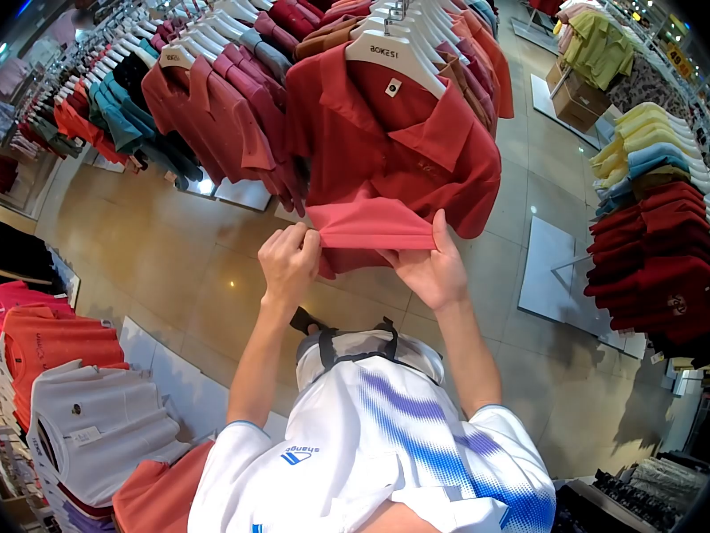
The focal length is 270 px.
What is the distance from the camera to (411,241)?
32.8cm

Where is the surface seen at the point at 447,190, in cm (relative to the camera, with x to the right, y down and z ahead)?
(15.5, -12.8, 42.7)

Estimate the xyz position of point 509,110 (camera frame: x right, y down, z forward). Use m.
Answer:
(0.371, -0.375, 0.496)

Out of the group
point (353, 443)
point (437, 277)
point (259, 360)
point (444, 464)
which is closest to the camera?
point (444, 464)

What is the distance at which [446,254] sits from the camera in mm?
313

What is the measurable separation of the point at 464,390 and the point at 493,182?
0.32 metres

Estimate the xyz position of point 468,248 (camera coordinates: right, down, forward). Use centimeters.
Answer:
(69.7, -11.5, 158.2)

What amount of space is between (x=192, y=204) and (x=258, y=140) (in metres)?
1.71

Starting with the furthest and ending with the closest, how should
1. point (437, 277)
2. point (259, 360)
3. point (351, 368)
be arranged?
point (351, 368) > point (259, 360) > point (437, 277)

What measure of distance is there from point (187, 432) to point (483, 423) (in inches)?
66.53

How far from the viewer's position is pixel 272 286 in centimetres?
35.2

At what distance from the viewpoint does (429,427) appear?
0.28 meters

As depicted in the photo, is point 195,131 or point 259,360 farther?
point 195,131

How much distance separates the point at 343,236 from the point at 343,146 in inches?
10.29

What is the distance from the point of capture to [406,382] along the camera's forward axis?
0.39 m

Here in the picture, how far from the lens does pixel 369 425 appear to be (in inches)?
11.81

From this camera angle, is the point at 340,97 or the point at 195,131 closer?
the point at 340,97

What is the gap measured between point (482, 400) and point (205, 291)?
5.502ft

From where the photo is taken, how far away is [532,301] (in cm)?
149.9

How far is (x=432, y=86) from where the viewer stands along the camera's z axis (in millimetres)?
282

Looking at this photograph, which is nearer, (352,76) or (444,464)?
(444,464)

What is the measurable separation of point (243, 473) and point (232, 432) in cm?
9.2

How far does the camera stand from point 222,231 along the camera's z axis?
168.4 cm
